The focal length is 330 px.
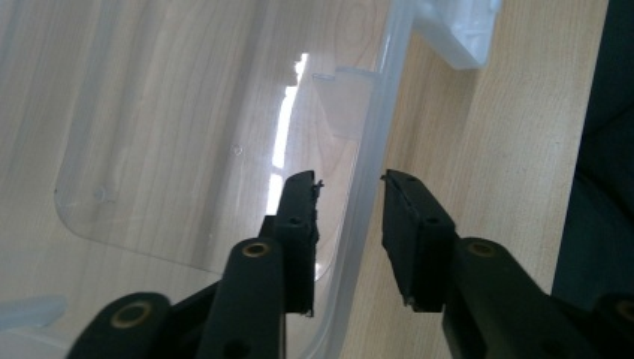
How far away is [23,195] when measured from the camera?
0.20 m

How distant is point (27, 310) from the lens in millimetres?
197

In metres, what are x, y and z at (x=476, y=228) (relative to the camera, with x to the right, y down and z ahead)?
(0.085, 0.026, 0.174)

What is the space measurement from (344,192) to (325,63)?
75mm

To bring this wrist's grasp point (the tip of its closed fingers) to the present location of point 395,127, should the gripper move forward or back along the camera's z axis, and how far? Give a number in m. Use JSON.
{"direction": "forward", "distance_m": 0.067}

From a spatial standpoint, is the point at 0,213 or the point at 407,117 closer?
the point at 407,117

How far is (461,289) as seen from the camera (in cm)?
6.8

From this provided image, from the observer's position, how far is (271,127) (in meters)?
0.19

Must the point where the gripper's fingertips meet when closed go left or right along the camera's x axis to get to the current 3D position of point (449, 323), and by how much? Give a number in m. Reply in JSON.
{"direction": "right", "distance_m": 0.021}

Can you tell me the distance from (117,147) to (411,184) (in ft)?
0.60

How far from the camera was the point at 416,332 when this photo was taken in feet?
0.57

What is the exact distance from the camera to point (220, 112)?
0.19 m

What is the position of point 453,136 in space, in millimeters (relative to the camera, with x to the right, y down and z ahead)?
(75, -23, 177)

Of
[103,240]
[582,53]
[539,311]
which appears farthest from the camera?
[103,240]

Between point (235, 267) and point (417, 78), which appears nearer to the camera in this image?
point (235, 267)

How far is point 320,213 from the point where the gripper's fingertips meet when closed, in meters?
0.07

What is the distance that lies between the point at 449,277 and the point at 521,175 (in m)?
0.13

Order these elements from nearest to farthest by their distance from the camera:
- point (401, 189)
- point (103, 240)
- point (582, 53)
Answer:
point (401, 189), point (582, 53), point (103, 240)

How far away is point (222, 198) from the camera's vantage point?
0.19m

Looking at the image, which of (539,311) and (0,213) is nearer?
(539,311)

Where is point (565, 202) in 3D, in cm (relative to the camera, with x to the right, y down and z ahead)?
(13.1, 1.2, 16.9)

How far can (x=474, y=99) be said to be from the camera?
17.7cm

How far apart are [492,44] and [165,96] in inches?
7.53

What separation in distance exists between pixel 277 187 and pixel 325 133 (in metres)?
0.04

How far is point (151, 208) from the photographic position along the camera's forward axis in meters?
0.19

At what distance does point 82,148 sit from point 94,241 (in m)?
0.06

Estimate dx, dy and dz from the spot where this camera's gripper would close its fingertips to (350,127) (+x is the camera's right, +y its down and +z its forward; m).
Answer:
(0.009, -0.037, 0.070)
